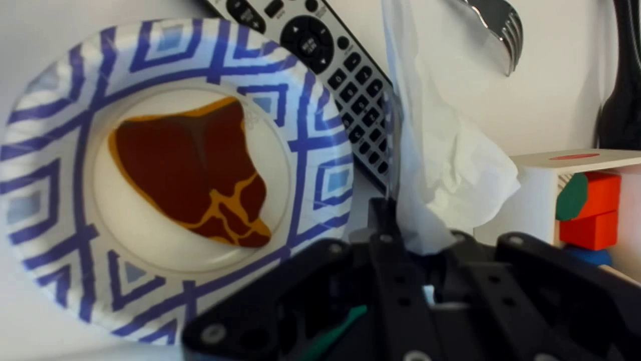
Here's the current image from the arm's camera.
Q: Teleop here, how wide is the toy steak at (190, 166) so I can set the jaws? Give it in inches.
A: 2.4
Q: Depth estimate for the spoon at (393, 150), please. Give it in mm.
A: 154
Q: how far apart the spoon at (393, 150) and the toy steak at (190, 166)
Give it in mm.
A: 107
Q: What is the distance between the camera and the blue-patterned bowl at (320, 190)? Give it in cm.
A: 20.8
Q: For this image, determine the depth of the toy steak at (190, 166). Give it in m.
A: 0.193
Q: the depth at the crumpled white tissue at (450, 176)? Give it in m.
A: 0.153
